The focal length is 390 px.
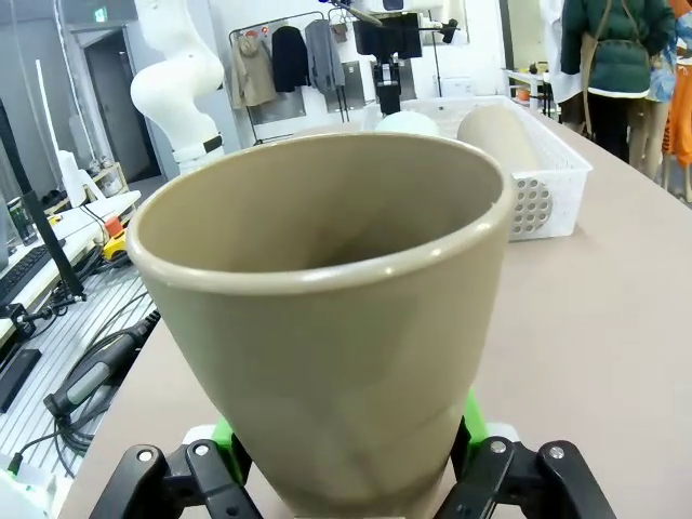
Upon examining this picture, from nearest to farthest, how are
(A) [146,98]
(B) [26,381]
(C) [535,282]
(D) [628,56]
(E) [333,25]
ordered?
(C) [535,282]
(B) [26,381]
(A) [146,98]
(D) [628,56]
(E) [333,25]

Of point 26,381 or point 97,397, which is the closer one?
point 97,397

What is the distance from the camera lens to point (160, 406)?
0.248m

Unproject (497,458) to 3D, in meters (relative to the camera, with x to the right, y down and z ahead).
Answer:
(0.039, 0.047, 0.089)

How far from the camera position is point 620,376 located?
20.1cm

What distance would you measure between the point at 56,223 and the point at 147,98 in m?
0.727

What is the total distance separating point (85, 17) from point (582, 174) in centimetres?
454.7

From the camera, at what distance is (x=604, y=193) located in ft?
1.334

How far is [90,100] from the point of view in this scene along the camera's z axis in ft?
11.593

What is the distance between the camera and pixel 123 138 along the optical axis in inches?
174.25

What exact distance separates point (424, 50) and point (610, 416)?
3.909m

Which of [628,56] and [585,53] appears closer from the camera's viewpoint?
[628,56]

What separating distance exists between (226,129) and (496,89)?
9.028 ft

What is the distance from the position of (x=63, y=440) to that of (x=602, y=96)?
6.795ft

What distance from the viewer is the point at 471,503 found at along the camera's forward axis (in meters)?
0.077

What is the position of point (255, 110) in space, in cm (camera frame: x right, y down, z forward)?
(-96.6, -172.4, 382.0)

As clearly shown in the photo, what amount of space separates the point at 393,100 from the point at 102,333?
1.978ft

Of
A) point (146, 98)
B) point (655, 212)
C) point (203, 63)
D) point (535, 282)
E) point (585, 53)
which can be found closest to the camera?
point (535, 282)

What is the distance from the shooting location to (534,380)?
21.8cm

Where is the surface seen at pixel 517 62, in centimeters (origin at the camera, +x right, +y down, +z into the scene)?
(173.2, -217.0, 335.0)

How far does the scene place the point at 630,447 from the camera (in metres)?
0.161

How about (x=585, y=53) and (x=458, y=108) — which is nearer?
(x=458, y=108)

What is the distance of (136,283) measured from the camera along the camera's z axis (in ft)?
2.359
